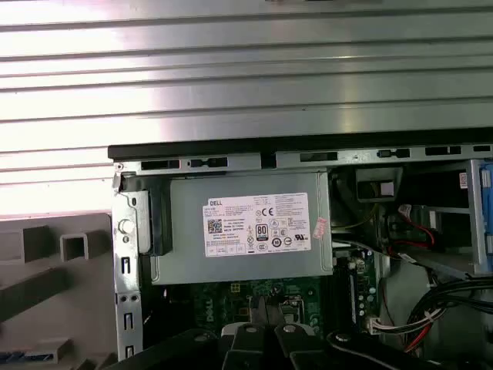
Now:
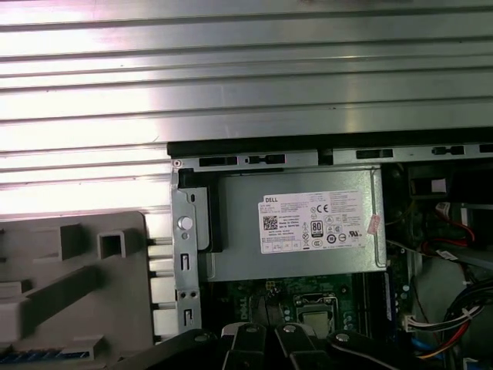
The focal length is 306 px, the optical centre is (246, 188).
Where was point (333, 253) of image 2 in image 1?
[279, 256]
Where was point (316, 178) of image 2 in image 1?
[261, 181]
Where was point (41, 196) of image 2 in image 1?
[9, 197]
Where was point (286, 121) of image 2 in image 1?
[254, 122]
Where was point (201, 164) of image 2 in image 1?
[143, 167]
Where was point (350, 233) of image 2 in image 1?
[296, 236]
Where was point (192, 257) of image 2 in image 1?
[133, 261]
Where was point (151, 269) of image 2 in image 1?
hidden
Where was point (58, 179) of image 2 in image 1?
[26, 180]
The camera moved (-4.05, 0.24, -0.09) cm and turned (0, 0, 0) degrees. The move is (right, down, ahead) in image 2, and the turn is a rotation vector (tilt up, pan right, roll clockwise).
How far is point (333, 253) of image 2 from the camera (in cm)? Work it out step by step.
Match in image 1: (279, 256)
Lens distortion: small
Corrected for the turn = (279, 256) rotated by (0, 0, 0) degrees = (279, 256)
Shift in x = 279 − 333 = -54 px
Pixels from centre = 279 − 246 = 33 px
Depth = (focal length × move right − pixels from centre × move ahead) / shift = (306 × (-4.05) − 33 × (-0.09)) / (-54) = (-1239.3 − (-2.97)) / (-54) = -1236.33 / (-54) = 22.9 cm
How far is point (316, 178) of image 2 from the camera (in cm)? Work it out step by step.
Match in image 1: (261, 181)
Lens distortion: small
Corrected for the turn = (261, 181) rotated by (0, 0, 0) degrees = (261, 181)
Shift in x = 261 − 316 = -55 px
Pixels from centre = 261 − 246 = 15 px
Depth = (focal length × move right − pixels from centre × move ahead) / shift = (306 × (-4.05) − 15 × (-0.09)) / (-55) = (-1239.3 − (-1.35)) / (-55) = -1237.95 / (-55) = 22.5 cm
